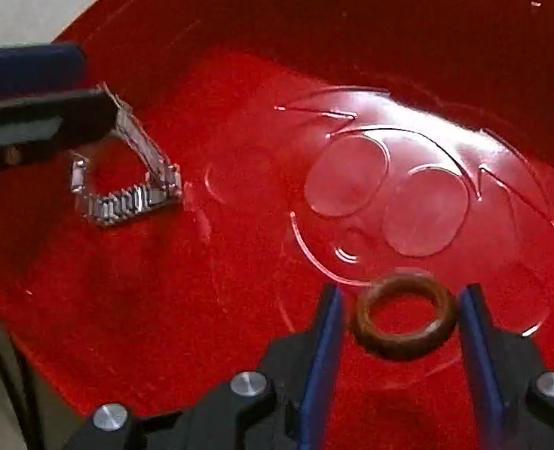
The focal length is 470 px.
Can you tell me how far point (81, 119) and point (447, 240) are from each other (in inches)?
5.53

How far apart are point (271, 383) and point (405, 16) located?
0.200 meters

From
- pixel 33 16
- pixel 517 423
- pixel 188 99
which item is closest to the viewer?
pixel 517 423

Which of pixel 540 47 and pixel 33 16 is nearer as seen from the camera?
pixel 540 47

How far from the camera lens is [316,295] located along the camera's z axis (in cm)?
17.6

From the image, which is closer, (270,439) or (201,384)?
(270,439)

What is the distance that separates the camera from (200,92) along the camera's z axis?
0.241 meters

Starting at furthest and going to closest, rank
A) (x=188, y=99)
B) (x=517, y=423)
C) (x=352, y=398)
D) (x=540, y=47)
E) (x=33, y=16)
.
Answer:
(x=33, y=16) → (x=188, y=99) → (x=540, y=47) → (x=352, y=398) → (x=517, y=423)

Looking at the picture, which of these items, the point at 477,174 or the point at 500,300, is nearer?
the point at 500,300

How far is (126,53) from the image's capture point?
22.1 cm

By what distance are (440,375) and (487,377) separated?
7.6 cm

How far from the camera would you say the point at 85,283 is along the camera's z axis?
0.661ft

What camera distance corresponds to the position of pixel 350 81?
0.728 feet

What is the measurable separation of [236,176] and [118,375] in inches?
4.00

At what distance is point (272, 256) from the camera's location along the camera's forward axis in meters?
0.187

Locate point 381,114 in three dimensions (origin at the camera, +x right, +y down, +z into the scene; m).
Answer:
(0.048, -0.052, 0.208)

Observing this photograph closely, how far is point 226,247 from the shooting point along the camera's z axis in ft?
0.636

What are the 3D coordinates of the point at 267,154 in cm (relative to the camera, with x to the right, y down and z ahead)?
(-0.5, -3.2, 21.1)

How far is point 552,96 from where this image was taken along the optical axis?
0.607 ft

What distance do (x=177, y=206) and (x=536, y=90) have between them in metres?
0.178

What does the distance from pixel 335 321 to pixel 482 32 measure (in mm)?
167

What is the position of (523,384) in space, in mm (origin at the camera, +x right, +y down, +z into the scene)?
(44, 31, 75)

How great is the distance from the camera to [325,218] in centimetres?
19.0
